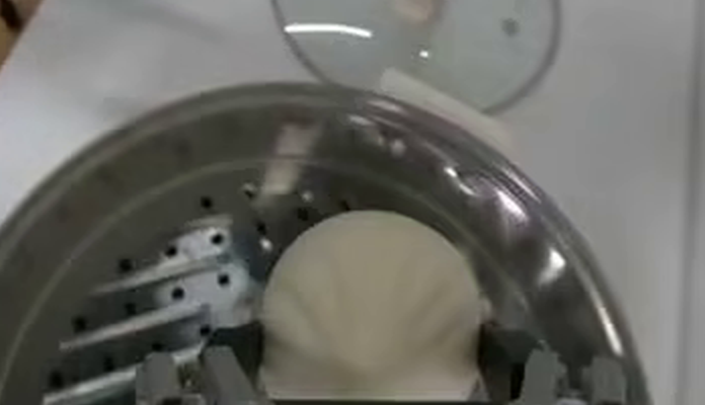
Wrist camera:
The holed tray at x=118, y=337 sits 330 mm from the camera.
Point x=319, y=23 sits 605 mm from the camera.
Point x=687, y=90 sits 646 mm from the camera.
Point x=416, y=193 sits 377 mm from the camera.
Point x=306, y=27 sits 600 mm from the camera.
